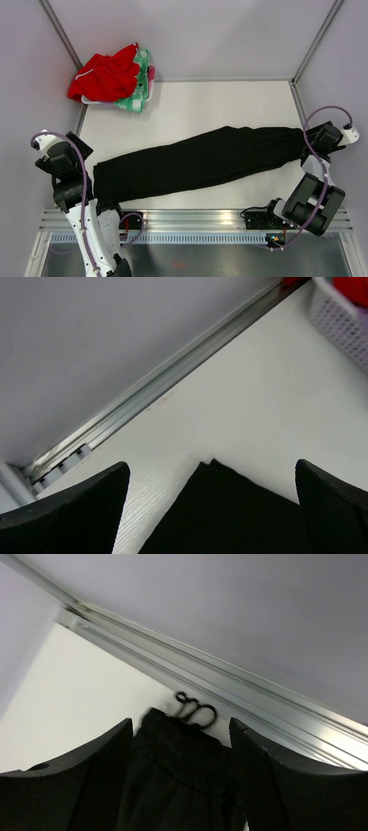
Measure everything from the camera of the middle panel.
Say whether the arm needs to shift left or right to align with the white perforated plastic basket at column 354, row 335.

Right

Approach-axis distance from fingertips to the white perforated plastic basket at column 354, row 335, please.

32cm

